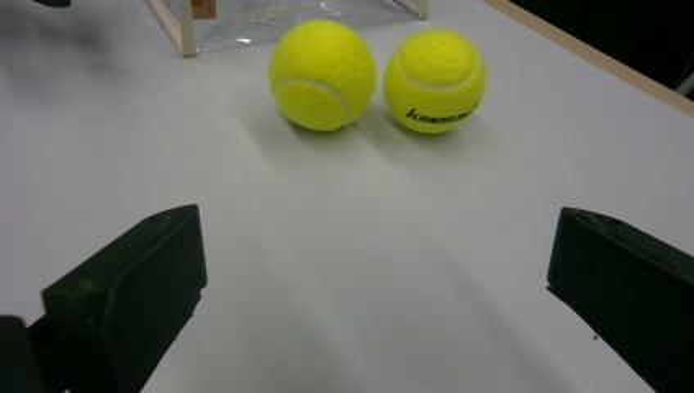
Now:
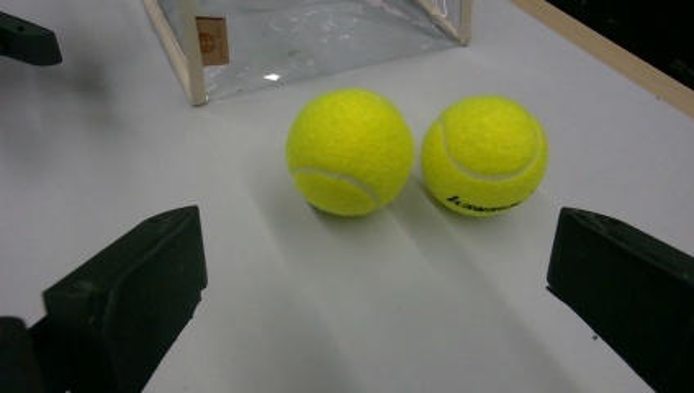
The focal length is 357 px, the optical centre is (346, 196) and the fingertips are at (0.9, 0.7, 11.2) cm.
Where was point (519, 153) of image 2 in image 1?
[460, 65]
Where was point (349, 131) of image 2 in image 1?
[321, 44]
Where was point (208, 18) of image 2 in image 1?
out of view
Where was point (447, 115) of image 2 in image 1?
[403, 44]
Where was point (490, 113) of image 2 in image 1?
[436, 37]
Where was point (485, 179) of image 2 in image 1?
[434, 89]
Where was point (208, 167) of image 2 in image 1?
[200, 102]
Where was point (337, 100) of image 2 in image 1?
[311, 24]
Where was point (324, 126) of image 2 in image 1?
[301, 42]
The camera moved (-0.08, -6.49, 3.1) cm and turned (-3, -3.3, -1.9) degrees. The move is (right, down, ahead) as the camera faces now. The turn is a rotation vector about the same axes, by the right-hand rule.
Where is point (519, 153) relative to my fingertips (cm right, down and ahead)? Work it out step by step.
In image 1: (460, 65)
Lens distortion: small
With the camera's turn undone = (460, 65) rotated by (3, 3.3, 1.9) degrees = (491, 45)
Disparity in y = 45 − 153 = -108 px
Pixels from centre = 45 − 196 = -151 px
Depth = (focal length × move down − pixels from centre × move ahead) ÷ disparity = (357 × (-6.49) − (-151) × 3.1) ÷ (-108) = (-2316.93 − (-468.1)) ÷ (-108) = -1848.83 ÷ (-108) = 17.1 cm
Right of the camera = (x − centre x) × depth ÷ focal length = (519 − 346) × 17.1 ÷ 357 = 8.3 cm
Down from the camera = (y − centre y) × depth ÷ focal length = (153 − 196) × 17.1 ÷ 357 = -2.1 cm
From the fingertips = (right, down, depth) − fingertips = (8.3, -2.1, 17.1) − (0.9, 0.7, 11.2) = (7.4, -2.8, 5.9) cm
Would the fingertips close on that exact spot? no
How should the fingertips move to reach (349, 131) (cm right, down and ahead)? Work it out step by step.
In image 1: (321, 44)
Lens distortion: small
With the camera's turn undone = (321, 44) rotated by (3, 3.3, 1.9) degrees = (347, 21)
Disparity in y = 21 − 131 = -110 px
Pixels from centre = 21 − 196 = -175 px
Depth = (focal length × move down − pixels from centre × move ahead) ÷ disparity = (357 × (-6.49) − (-175) × 3.1) ÷ (-110) = (-2316.93 − (-542.5)) ÷ (-110) = -1774.43 ÷ (-110) = 16.1 cm
Right of the camera = (x − centre x) × depth ÷ focal length = (349 − 346) × 16.1 ÷ 357 = 0.1 cm
Down from the camera = (y − centre y) × depth ÷ focal length = (131 − 196) × 16.1 ÷ 357 = -2.9 cm
From the fingertips = (right, down, depth) − fingertips = (0.1, -2.9, 16.1) − (0.9, 0.7, 11.2) = (-0.8, -3.6, 4.9) cm
Would the fingertips close on that exact spot? no
